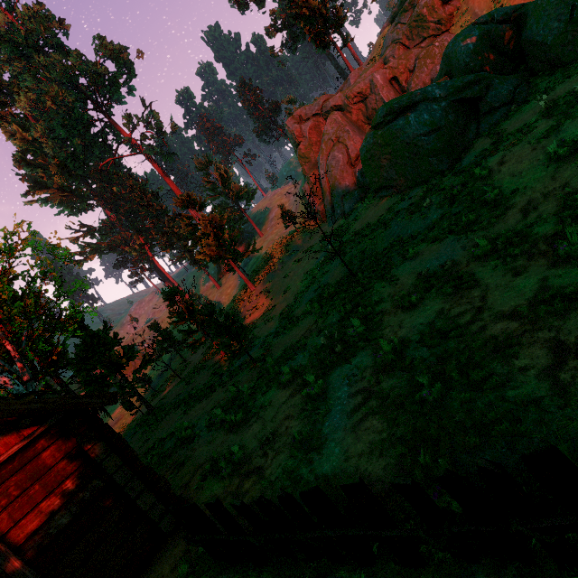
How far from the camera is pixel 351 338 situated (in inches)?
353

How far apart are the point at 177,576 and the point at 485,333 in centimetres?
740

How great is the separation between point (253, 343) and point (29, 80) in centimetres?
6149

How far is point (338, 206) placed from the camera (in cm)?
2584

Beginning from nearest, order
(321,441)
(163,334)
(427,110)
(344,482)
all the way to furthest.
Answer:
(344,482), (321,441), (427,110), (163,334)

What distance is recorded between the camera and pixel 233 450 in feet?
24.6

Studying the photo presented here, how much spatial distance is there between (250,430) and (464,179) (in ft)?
43.1

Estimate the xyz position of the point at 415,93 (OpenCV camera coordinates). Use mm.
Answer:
(7107, -10952, 16188)

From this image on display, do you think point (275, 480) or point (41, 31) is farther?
point (41, 31)

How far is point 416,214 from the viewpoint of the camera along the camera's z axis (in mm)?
13672

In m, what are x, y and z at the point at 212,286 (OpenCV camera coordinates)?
(-15.88, -0.47, 60.12)

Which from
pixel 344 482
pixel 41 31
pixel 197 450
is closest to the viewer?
pixel 344 482

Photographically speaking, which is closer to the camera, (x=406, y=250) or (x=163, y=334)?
(x=406, y=250)

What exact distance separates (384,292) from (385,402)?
5.52m

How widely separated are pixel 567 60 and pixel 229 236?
80.9 feet

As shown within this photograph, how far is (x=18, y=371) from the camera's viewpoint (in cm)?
1416

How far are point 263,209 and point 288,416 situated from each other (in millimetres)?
57561

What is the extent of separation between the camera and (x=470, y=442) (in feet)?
12.9

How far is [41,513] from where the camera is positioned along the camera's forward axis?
5.64 m

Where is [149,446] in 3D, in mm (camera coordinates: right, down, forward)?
(-6424, 7255, 13305)

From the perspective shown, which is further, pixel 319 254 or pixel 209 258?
pixel 209 258

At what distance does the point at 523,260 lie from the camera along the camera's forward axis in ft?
22.6

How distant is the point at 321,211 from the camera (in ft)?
98.4
